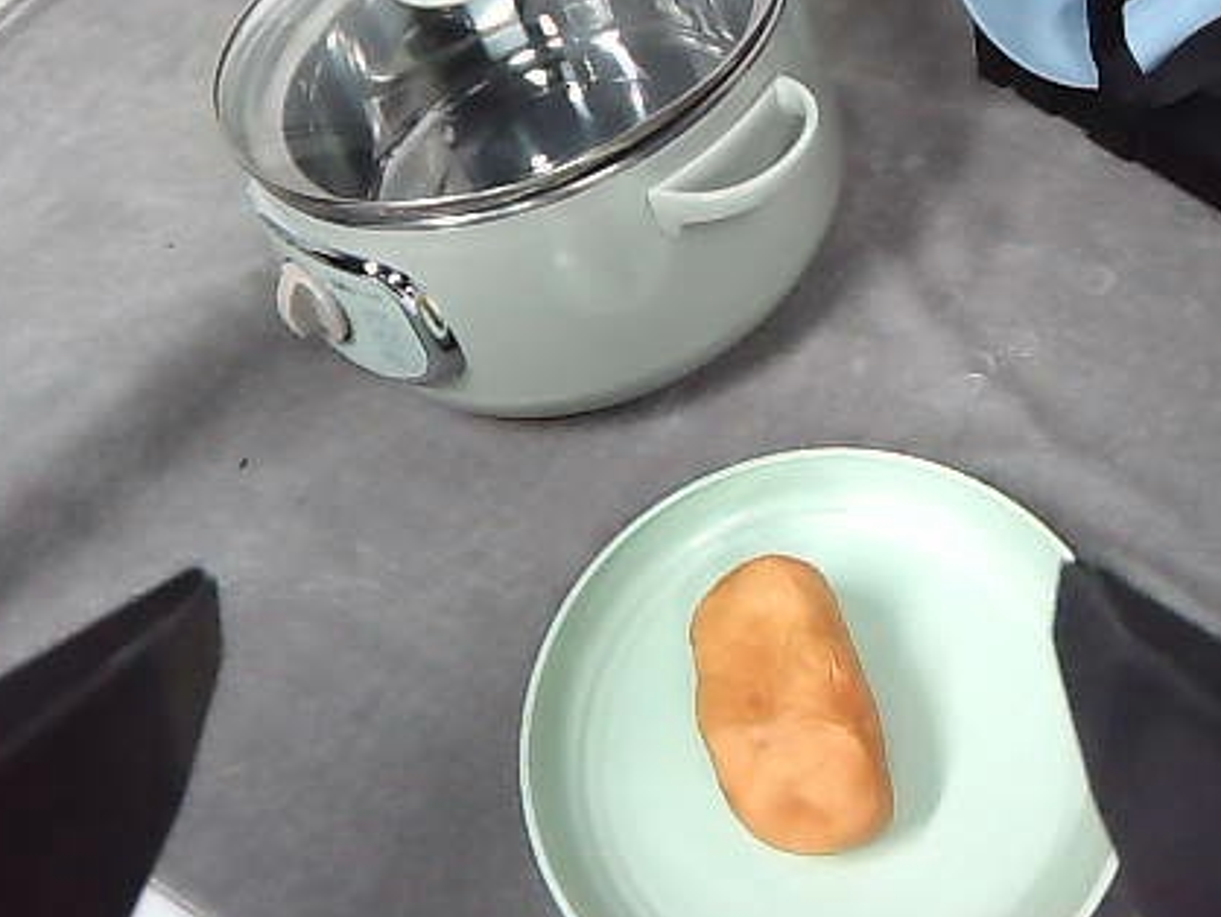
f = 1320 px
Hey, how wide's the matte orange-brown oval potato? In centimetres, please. about 5.2 centimetres
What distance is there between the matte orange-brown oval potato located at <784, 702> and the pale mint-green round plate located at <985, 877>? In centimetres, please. about 8.0 centimetres
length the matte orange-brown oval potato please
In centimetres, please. about 9.0 centimetres
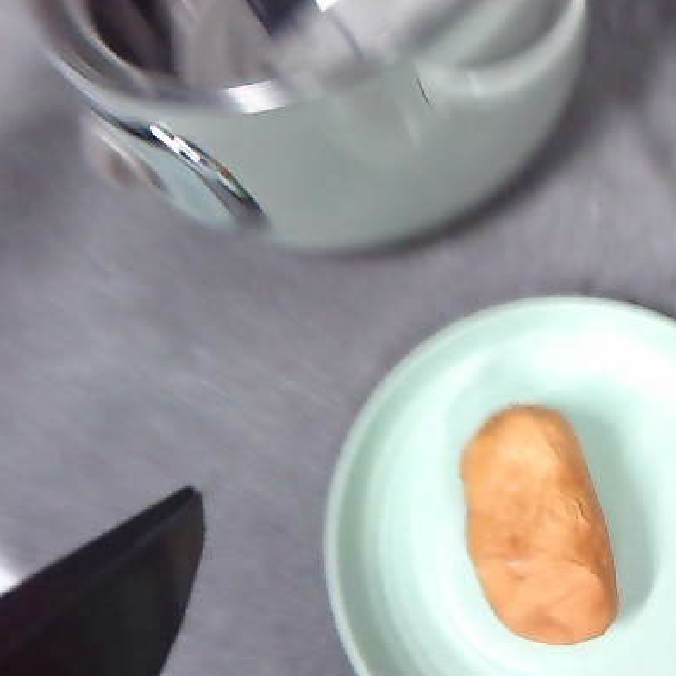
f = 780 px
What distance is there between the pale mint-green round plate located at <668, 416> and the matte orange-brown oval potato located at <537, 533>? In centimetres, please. about 8.9 centimetres
